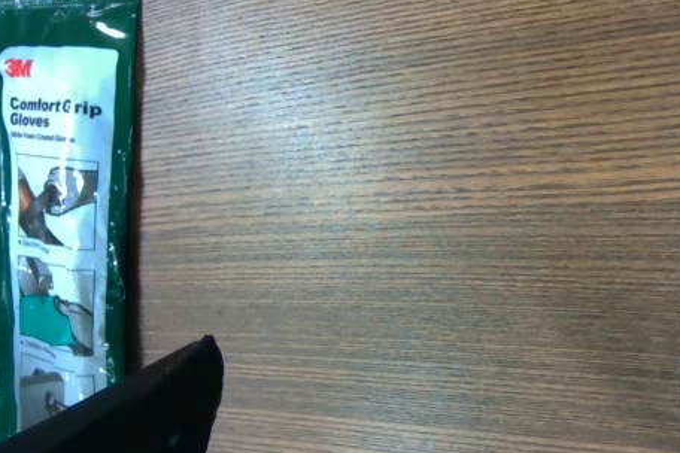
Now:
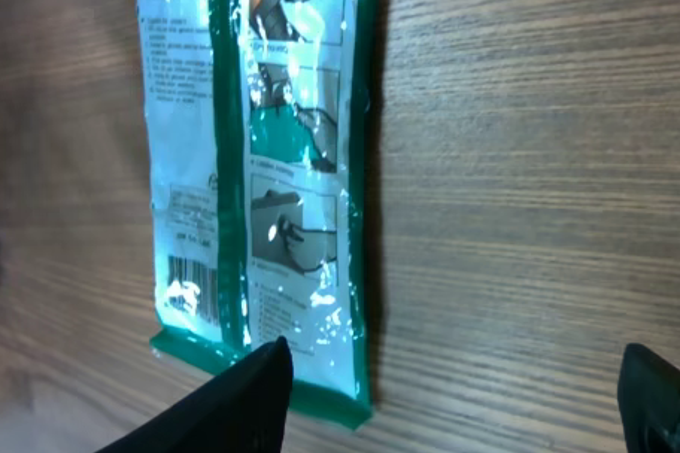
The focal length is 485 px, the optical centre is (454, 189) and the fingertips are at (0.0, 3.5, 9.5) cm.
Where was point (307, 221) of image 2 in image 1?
[68, 398]
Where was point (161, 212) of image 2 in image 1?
out of view
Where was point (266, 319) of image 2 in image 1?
out of view
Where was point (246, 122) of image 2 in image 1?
[16, 307]
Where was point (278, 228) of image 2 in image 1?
[45, 403]
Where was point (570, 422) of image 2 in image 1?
out of view
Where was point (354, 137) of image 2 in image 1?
[110, 322]
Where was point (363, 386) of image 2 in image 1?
out of view
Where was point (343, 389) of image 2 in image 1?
out of view
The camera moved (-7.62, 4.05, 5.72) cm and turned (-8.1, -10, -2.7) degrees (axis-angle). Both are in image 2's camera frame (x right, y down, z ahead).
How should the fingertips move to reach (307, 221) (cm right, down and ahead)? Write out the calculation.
Same point in image 1: (68, 398)
Lens distortion: small
With the camera's turn undone = (68, 398) rotated by (8.1, 10, 2.7) degrees = (197, 290)
Disparity in x = 197 - 307 = -110 px
Pixels from centre = 197 - 454 = -257 px
Depth = (focal length * move right - pixels from centre * move ahead) / disparity = (485 * (-7.62) - (-257) * 5.72) / (-110) = (-3695.7 - (-1470.04)) / (-110) = -2225.66 / (-110) = 20.2 cm
Right of the camera = (x - centre x) * depth / focal length = (307 - 454) * 20.2 / 485 = -6.1 cm
Down from the camera = (y - centre y) * depth / focal length = (221 - 189) * 20.2 / 485 = 1.3 cm
From the fingertips = (right, down, depth) - fingertips = (-6.1, 1.3, 20.2) - (0.0, 3.5, 9.5) = (-6.1, -2.2, 10.7) cm
Is that point where the fingertips would close? no
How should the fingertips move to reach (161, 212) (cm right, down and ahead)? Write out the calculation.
Same point in image 1: out of view, so can't triangulate
Depth ≈ 24.5 cm
Right of the camera = (x - centre x) * depth / focal length = (161 - 454) * 24.5 / 485 = -14.8 cm
Down from the camera = (y - centre y) * depth / focal length = (212 - 189) * 24.5 / 485 = 1.2 cm
From the fingertips = (right, down, depth) - fingertips = (-14.8, 1.2, 24.5) - (0.0, 3.5, 9.5) = (-14.8, -2.3, 15.0) cm
Is that point where the fingertips would close? no
